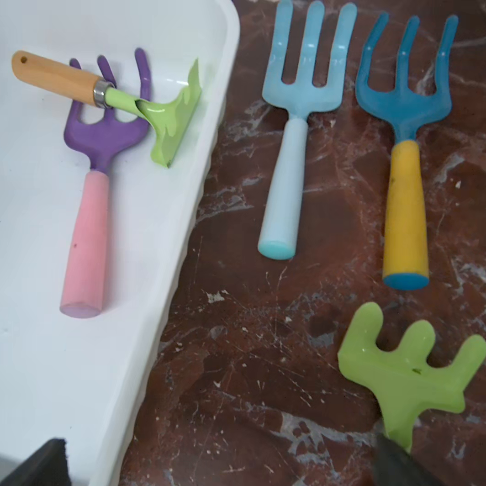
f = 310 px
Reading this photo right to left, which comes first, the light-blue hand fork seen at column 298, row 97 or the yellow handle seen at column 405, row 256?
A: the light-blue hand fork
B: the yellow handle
B
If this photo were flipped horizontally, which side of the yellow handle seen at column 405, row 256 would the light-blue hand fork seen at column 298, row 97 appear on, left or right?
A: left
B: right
B
